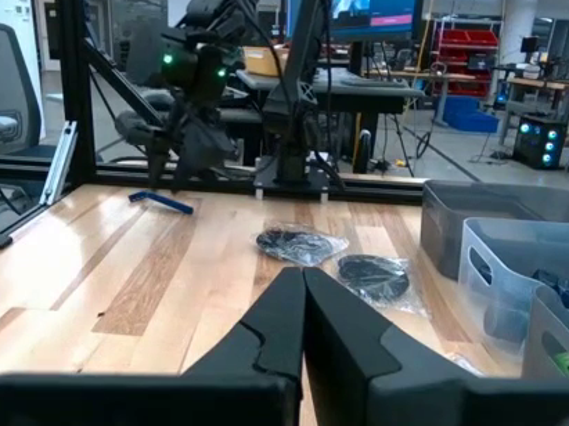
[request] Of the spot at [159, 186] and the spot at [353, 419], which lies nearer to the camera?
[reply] The spot at [353, 419] is the nearer one.
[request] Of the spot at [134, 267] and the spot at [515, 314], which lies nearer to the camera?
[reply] The spot at [515, 314] is the nearer one.
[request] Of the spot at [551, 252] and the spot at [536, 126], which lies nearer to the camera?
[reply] The spot at [551, 252] is the nearer one.
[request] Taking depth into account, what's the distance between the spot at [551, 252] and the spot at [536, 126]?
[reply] Around 4.153 meters.
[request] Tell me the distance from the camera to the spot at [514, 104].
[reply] That's 4.519 meters.
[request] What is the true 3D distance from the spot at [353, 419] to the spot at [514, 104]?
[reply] Roughly 5.111 meters.
